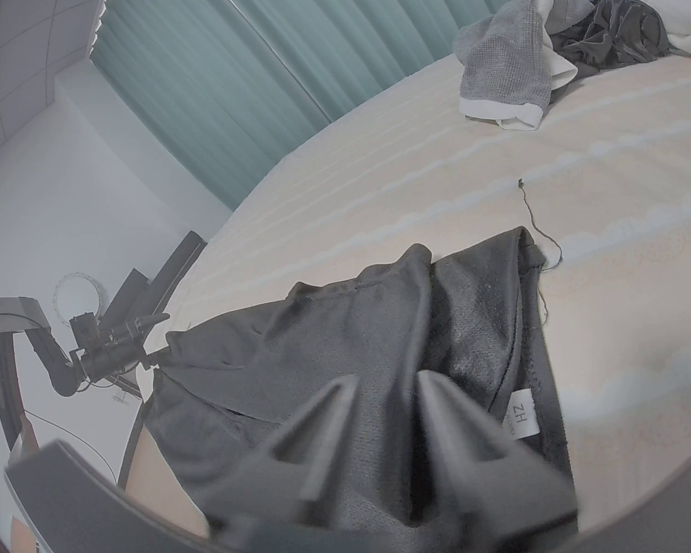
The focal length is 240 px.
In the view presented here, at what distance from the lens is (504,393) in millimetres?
83

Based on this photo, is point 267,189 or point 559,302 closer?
point 559,302

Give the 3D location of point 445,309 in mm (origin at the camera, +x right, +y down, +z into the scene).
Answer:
(53, 19, 121)

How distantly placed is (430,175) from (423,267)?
135 millimetres

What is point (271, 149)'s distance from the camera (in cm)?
179.7

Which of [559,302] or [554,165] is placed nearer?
[559,302]

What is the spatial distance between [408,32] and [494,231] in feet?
5.00

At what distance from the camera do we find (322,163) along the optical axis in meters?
0.57

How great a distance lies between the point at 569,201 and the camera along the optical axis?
0.10 m

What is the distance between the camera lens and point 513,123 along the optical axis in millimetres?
176

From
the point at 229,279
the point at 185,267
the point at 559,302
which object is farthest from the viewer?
the point at 185,267

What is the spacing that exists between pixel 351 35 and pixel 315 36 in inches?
9.13

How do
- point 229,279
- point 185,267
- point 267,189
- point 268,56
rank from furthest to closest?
point 185,267, point 268,56, point 267,189, point 229,279

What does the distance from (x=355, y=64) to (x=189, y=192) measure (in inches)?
78.64

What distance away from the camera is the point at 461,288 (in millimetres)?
122

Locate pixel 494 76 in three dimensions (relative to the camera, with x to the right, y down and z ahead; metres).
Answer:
(0.158, -0.220, 0.176)

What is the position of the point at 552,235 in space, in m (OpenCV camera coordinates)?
(0.118, -0.022, 0.105)

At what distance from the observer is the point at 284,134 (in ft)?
5.44

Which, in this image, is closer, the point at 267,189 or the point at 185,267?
the point at 267,189

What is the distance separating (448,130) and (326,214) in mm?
206

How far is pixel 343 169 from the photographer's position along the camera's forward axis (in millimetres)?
424

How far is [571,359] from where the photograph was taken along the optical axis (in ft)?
0.24
